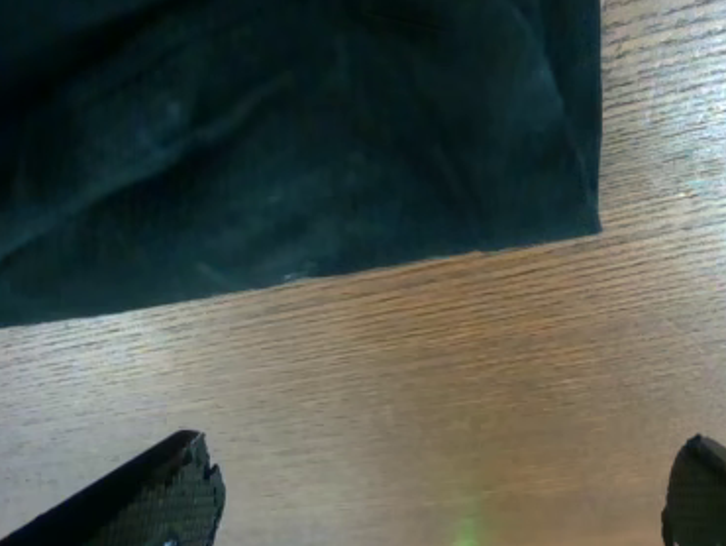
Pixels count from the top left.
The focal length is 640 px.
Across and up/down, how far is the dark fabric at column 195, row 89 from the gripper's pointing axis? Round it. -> To center the dark fabric at column 195, row 89 on the tool axis, the gripper moves 4 cm left and 5 cm up.
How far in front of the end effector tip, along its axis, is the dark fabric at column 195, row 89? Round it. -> For the fingertips to be even with the dark fabric at column 195, row 89, the arm must advance 4 cm.
